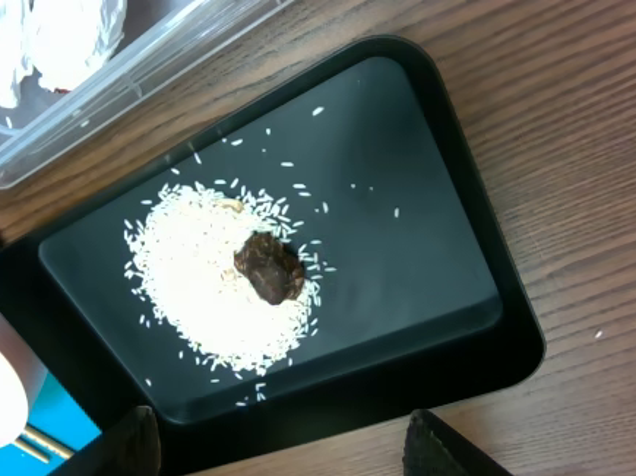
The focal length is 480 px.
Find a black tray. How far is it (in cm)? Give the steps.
Location: (427, 340)
Edge pixels: (48, 367), (482, 194)
Span in pixels = √((482 − 48)² + (367 − 194)²) = 467 px
True span ≈ 27.4 cm
Depth = focal length × true span ÷ span in pixels = 480 × 27.4 ÷ 467 = 28.2 cm
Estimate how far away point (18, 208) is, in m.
0.294
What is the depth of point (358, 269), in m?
0.273
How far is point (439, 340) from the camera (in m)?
0.284
